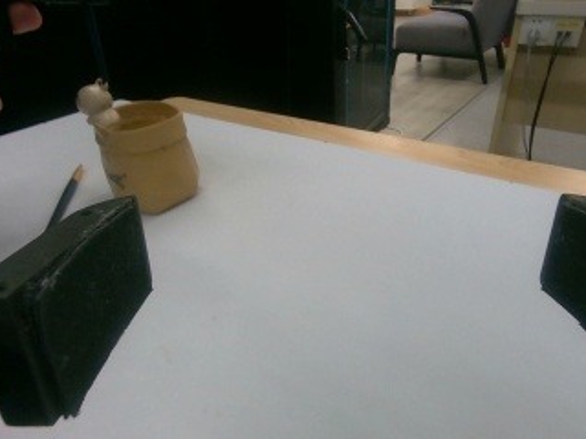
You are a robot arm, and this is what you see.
For a two-finger grasp, how wide is the tan cup? Report lengths in centimeters. Just the number.
Answer:
7.2
What's the range from the camera to the tan cup? Report lengths in centimeters. Just the number.
Answer:
31.8
